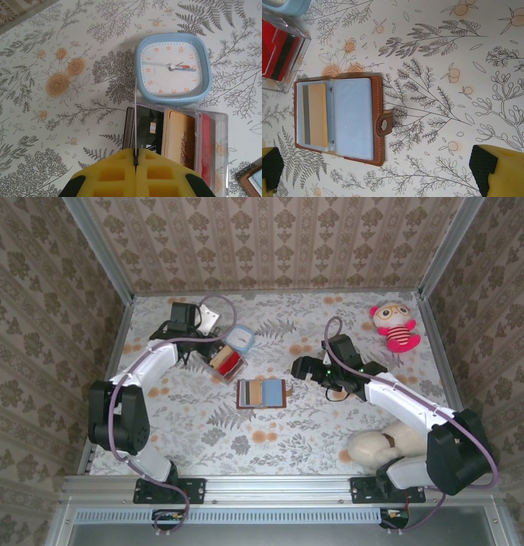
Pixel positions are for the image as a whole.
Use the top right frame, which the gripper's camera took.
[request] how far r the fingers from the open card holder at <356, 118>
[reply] 5.6 inches
